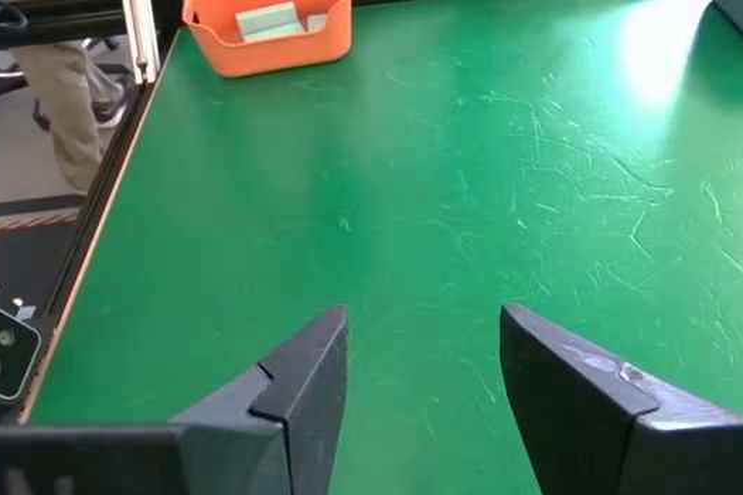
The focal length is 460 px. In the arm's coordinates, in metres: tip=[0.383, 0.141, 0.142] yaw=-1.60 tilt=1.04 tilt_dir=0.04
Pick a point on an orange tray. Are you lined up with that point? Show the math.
Orange tray: at (238, 58)
Spot straight below the gripper: (442, 474)
Error right in the picture: about -0.160 m
Error up in the picture: about 0.347 m
Picture right, in the arm's axes = (cos(yaw), sin(yaw)) = (cos(-1.60), sin(-1.60)) = (-0.029, -1.000)
Picture up, in the arm's axes = (-sin(yaw), cos(yaw)) = (1.000, -0.029)
Move = error right * picture right + error up * picture up = -0.160 * (-0.029, -1.000) + 0.347 * (1.000, -0.029) = (0.352, 0.150) m
Target = tip + move = (0.383, 0.141) + (0.352, 0.150) = (0.735, 0.291) m
Distance to move = sqrt(0.352^2 + 0.150^2) = 0.383 m
Lined up (within 0.02 m)? 0.383 >= 0.02, so no
